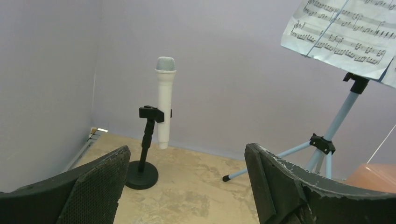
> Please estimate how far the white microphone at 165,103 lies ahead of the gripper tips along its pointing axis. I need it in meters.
0.267 metres
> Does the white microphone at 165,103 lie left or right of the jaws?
Left
